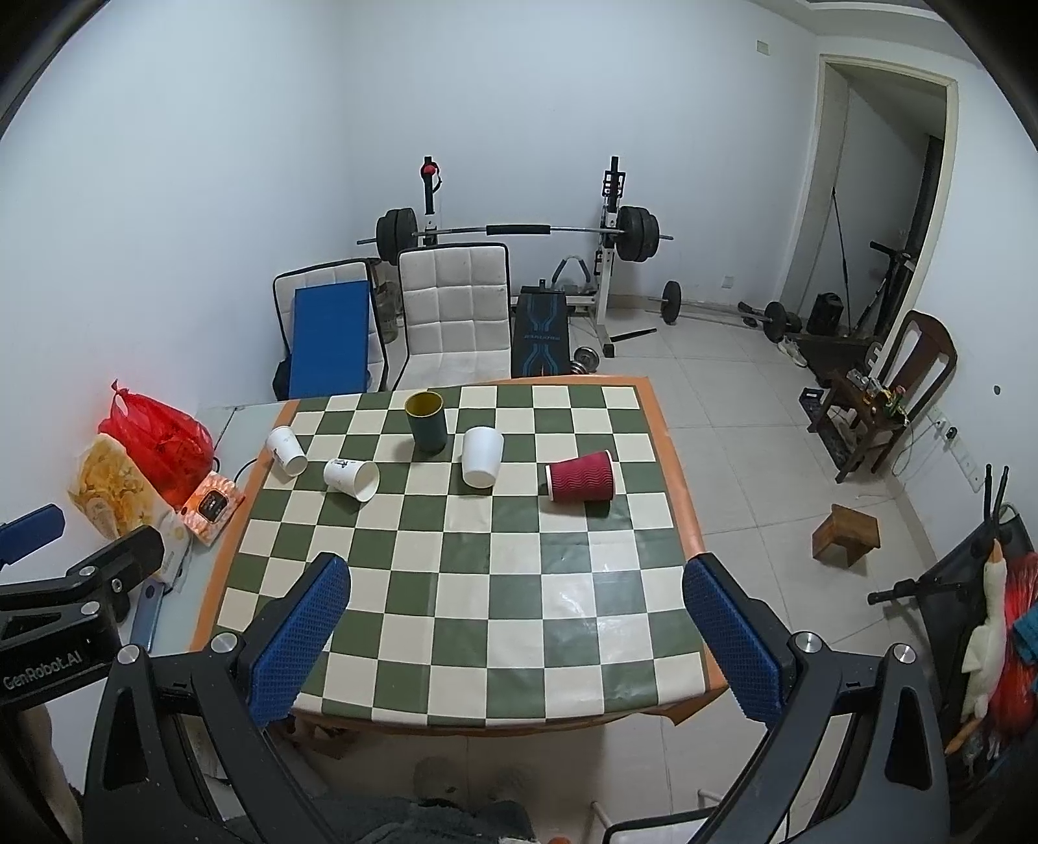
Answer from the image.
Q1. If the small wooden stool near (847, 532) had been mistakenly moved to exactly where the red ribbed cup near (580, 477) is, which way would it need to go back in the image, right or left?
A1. right

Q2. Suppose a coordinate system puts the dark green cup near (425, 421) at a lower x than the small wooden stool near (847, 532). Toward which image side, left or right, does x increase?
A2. right

